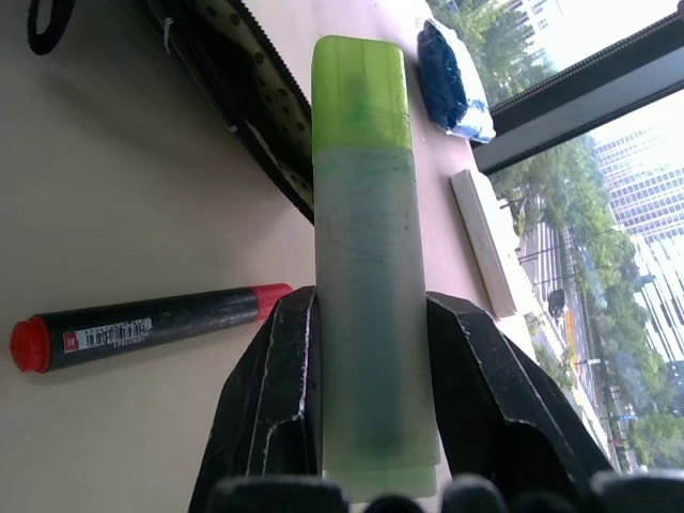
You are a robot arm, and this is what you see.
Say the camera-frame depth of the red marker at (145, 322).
About 0.137 m.
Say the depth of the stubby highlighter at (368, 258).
About 0.088 m.
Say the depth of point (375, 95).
About 0.098 m.
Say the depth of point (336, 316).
About 0.086 m.
